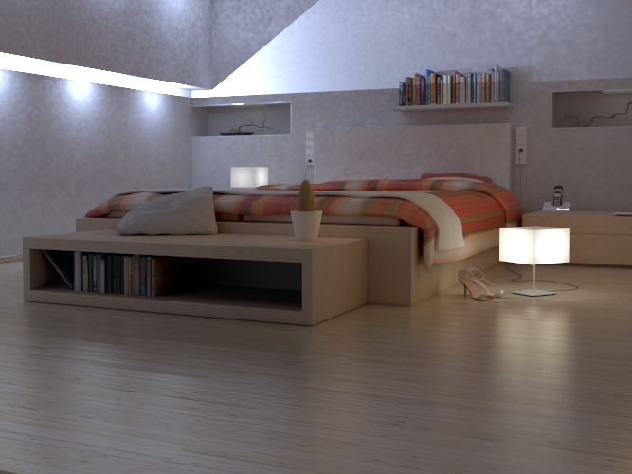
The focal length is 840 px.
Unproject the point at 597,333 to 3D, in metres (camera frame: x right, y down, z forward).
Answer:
(1.06, 0.36, 3.25)

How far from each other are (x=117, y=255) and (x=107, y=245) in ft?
0.39

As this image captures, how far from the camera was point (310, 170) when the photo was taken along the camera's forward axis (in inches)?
288

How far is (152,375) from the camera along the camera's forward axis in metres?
2.52

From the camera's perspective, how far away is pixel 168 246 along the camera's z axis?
3.59 metres

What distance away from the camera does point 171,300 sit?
11.9 ft

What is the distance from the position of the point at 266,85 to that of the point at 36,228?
252cm

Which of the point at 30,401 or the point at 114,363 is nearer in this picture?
the point at 30,401

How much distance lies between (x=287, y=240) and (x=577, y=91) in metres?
3.67

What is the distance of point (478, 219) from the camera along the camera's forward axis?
4806 mm

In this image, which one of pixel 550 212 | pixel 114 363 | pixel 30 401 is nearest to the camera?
pixel 30 401

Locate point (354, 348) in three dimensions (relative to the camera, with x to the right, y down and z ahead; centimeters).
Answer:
(13, 39, 294)

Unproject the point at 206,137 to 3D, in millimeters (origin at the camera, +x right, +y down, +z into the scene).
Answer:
(-1016, -915, 7704)

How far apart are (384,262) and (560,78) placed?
3254 millimetres

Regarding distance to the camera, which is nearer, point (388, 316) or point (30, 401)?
point (30, 401)

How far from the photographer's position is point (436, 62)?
680cm

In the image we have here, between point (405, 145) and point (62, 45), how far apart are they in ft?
9.14

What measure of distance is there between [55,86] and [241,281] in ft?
9.18

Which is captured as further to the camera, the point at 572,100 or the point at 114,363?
the point at 572,100

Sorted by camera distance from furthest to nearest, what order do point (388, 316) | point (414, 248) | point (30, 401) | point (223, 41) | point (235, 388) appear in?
point (223, 41) > point (414, 248) > point (388, 316) > point (235, 388) > point (30, 401)

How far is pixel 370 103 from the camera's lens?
7.05 meters

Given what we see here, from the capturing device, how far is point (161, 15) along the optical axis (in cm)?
685

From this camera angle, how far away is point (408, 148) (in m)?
6.84
